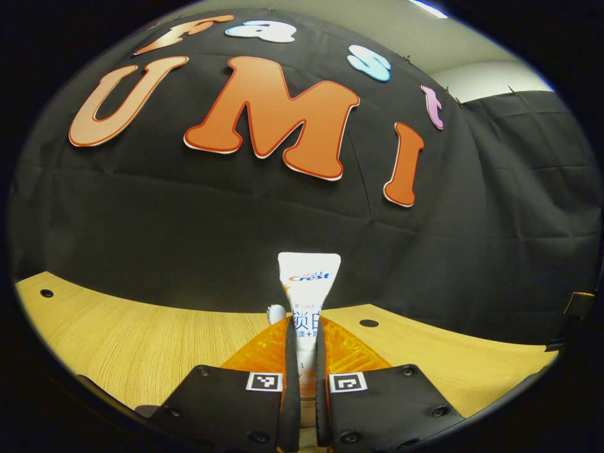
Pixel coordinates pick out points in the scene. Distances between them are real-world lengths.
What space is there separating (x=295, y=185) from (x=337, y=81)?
0.40 metres

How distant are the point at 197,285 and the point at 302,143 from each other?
1.474 feet

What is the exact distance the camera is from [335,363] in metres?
0.07

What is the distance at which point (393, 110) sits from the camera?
1.732ft

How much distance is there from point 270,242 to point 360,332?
1.172 ft

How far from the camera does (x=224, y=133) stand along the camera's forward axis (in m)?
0.35

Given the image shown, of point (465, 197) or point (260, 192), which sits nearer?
point (260, 192)

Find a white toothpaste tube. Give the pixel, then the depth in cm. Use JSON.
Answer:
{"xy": [308, 283], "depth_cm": 13.2}

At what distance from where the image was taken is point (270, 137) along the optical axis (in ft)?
1.29

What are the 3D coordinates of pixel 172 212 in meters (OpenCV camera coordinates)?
(-0.268, -0.034, 0.347)

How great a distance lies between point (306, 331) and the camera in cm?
10.8

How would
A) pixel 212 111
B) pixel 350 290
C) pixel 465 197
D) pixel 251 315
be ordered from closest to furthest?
pixel 212 111
pixel 251 315
pixel 350 290
pixel 465 197

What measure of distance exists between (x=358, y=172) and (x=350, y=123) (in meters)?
0.16

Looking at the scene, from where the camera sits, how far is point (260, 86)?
0.35 m

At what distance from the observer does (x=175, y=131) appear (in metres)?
0.31

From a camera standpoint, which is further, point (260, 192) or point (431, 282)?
point (431, 282)

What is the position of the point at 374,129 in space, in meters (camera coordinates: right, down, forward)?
(0.215, -0.330, 0.504)

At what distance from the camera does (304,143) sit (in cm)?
42.7
